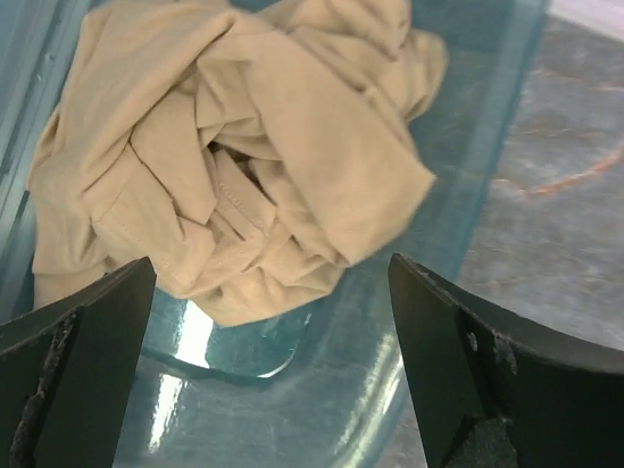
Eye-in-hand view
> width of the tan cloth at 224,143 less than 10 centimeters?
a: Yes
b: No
b
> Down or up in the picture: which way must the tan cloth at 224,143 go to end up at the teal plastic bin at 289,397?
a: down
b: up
a
